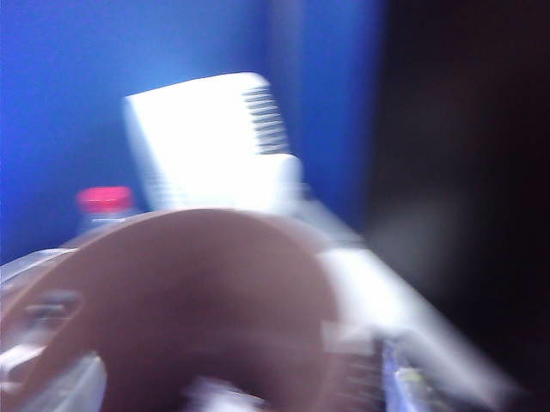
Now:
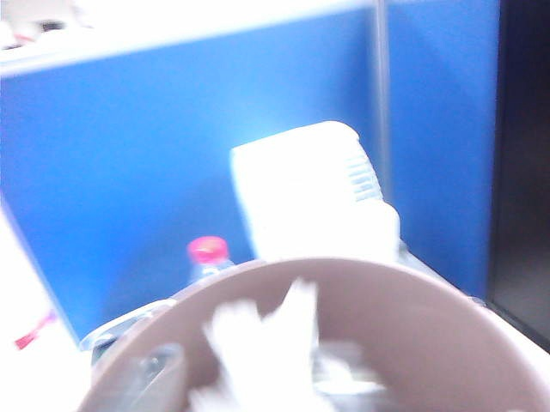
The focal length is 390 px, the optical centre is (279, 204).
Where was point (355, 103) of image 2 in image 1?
[252, 53]
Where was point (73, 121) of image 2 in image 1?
out of view
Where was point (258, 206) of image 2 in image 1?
[153, 156]
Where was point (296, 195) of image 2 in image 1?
[191, 146]
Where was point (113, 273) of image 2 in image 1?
out of view
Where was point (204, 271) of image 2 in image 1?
[98, 220]
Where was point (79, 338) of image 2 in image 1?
out of view
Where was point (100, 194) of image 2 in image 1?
out of view
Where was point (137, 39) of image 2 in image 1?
out of view
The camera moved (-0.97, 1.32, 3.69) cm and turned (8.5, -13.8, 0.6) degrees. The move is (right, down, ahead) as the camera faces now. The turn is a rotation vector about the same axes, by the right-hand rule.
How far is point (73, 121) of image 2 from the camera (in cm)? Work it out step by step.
Same point in image 1: out of view, so can't triangulate
Depth by eye ≈ 52.9 cm
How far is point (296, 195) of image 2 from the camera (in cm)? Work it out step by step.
Same point in image 1: (191, 146)
Lens distortion: small
Corrected for the turn = (191, 146) rotated by (-8.5, 13.8, -0.6) degrees = (287, 206)
Parallax in y = 206 − 195 = 11 px
Pixels from centre = 206 − 204 = 2 px
Depth = (focal length × move down − pixels from centre × move ahead) ÷ parallax = (390 × 1.32 − 2 × 3.69) ÷ 11 = (514.8 − 7.38) ÷ 11 = 507.42 ÷ 11 = 46.1 cm
